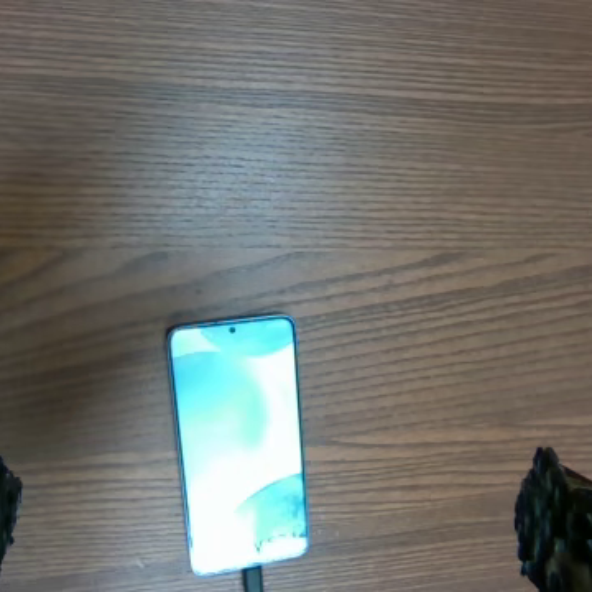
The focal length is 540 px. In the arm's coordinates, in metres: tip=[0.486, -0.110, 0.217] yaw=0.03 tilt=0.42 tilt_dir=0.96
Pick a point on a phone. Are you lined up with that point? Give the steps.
Phone: at (234, 367)
Spot straight below the gripper: (174, 309)
Error right in the image: about 0.033 m
Error up in the image: about -0.033 m
Image right, in the arm's axes = (cos(yaw), sin(yaw)) = (cos(0.03), sin(0.03)) = (1.000, 0.030)
Image up, in the arm's axes = (-sin(yaw), cos(yaw)) = (-0.030, 1.000)
Move = error right * image right + error up * image up = 0.033 * (1.000, 0.030) + (-0.033) * (-0.030, 1.000) = (0.034, -0.032) m
Target = tip + move = (0.486, -0.110) + (0.034, -0.032) = (0.520, -0.142) m
Distance to move = sqrt(0.034^2 + (-0.032)^2) = 0.047 m
Lined up (within 0.02 m)? 0.047 >= 0.02, so no
